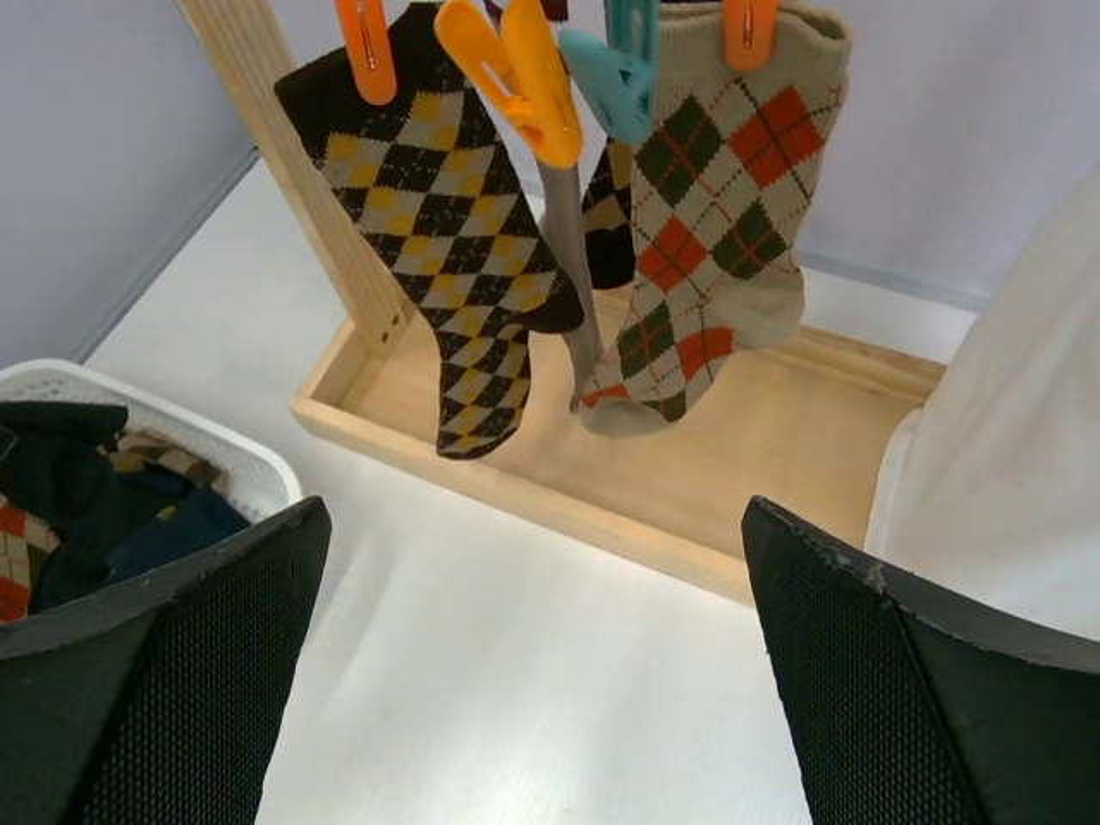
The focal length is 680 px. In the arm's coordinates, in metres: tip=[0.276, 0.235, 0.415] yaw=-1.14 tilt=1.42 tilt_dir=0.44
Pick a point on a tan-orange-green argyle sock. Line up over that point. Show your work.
Tan-orange-green argyle sock: pixel (714, 207)
Going straight down, the gripper lands at: (585, 731)
Offset right in the picture ≈ 0.067 m
Offset up in the picture ≈ 0.160 m
Picture right, in the arm's axes = (cos(yaw), sin(yaw)) = (cos(-1.14), sin(-1.14)) = (0.418, -0.909)
Picture up, in the arm's axes = (-sin(yaw), cos(yaw)) = (0.909, 0.418)
Move = offset right × picture right + offset up × picture up = 0.067 × (0.418, -0.909) + 0.160 × (0.909, 0.418) = (0.173, 0.006) m
Target = tip + move = (0.276, 0.235) + (0.173, 0.006) = (0.449, 0.241) m
Length of the move = √(0.173² + 0.006²) = 0.173 m
Already lined up (within 0.02 m)? 0.173 ≥ 0.02, so no
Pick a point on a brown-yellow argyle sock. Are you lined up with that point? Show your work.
Brown-yellow argyle sock: pixel (447, 224)
Going straight down, the gripper lands at: (585, 731)
Offset right in the picture ≈ -0.049 m
Offset up in the picture ≈ 0.176 m
Picture right, in the arm's axes = (cos(yaw), sin(yaw)) = (cos(-1.14), sin(-1.14)) = (0.418, -0.909)
Picture up, in the arm's axes = (-sin(yaw), cos(yaw)) = (0.909, 0.418)
Move = offset right × picture right + offset up × picture up = -0.049 × (0.418, -0.909) + 0.176 × (0.909, 0.418) = (0.140, 0.118) m
Target = tip + move = (0.276, 0.235) + (0.140, 0.118) = (0.416, 0.353) m
Length of the move = √(0.140² + 0.118²) = 0.183 m
Lined up (within 0.02 m)? 0.183 ≥ 0.02, so no
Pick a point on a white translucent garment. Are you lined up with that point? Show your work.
White translucent garment: pixel (1014, 464)
Going straight down, the gripper lands at: (585, 731)
Offset right in the picture ≈ 0.263 m
Offset up in the picture ≈ 0.122 m
Picture right, in the arm's axes = (cos(yaw), sin(yaw)) = (cos(-1.14), sin(-1.14)) = (0.418, -0.909)
Picture up, in the arm's axes = (-sin(yaw), cos(yaw)) = (0.909, 0.418)
Move = offset right × picture right + offset up × picture up = 0.263 × (0.418, -0.909) + 0.122 × (0.909, 0.418) = (0.221, -0.188) m
Target = tip + move = (0.276, 0.235) + (0.221, -0.188) = (0.497, 0.047) m
Length of the move = √(0.221² + (-0.188)²) = 0.290 m
Lined up (within 0.02 m)? 0.290 ≥ 0.02, so no
